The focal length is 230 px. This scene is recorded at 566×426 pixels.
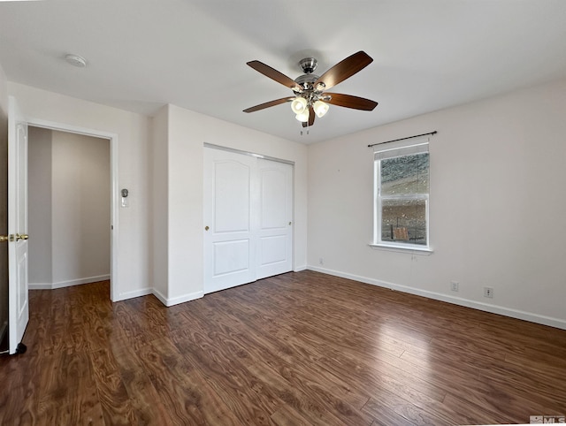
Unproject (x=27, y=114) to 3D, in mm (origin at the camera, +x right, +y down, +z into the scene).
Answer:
(-2719, -1051, 2504)

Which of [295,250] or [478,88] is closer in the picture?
[478,88]

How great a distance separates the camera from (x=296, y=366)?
5.96 ft

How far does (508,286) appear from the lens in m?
2.67

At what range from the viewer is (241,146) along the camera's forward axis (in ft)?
12.1

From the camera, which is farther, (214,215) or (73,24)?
(214,215)

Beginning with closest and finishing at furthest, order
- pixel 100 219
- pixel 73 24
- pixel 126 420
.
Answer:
pixel 126 420
pixel 73 24
pixel 100 219

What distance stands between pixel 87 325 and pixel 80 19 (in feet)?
8.82

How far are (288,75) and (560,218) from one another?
10.2ft

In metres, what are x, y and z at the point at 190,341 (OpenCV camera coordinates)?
(-0.85, 1.18, 2.16)

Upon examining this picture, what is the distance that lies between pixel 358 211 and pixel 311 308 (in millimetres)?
1862

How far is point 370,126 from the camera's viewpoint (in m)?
3.72

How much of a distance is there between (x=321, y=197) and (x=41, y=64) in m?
3.93

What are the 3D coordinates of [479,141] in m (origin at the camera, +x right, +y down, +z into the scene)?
(2.38, -0.86, 2.85)

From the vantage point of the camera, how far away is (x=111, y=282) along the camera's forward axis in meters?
3.03

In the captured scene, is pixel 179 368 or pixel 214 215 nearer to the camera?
pixel 179 368

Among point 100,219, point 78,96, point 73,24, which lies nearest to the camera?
point 73,24

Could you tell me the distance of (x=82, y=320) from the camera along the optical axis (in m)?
2.52

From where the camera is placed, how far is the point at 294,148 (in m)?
4.53

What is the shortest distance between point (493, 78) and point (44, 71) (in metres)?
4.32

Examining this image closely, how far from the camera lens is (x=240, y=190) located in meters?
3.77

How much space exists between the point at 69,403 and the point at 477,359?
2916 mm

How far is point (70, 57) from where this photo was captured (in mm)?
1976
